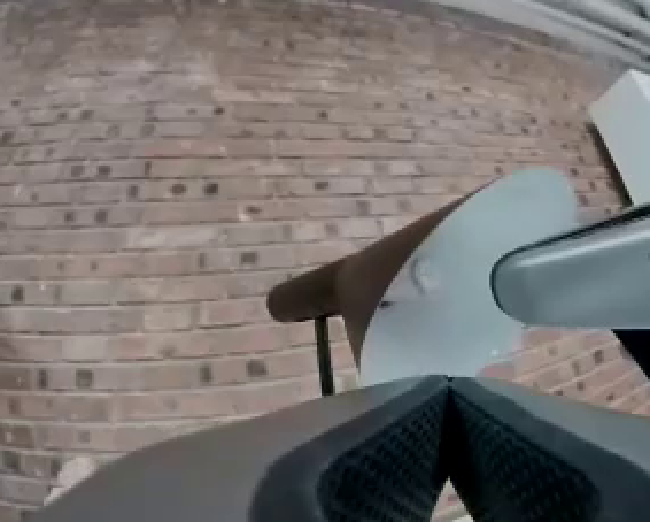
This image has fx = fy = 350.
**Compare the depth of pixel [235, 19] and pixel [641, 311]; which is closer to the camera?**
Pixel [641, 311].

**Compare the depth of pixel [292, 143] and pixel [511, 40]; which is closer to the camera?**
Pixel [292, 143].

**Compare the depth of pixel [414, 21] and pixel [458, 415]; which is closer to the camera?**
Pixel [458, 415].

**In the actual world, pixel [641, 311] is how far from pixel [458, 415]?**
About 64 millimeters.

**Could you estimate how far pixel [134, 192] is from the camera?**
About 856 millimeters.

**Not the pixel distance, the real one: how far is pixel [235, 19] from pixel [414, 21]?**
About 722 millimeters.

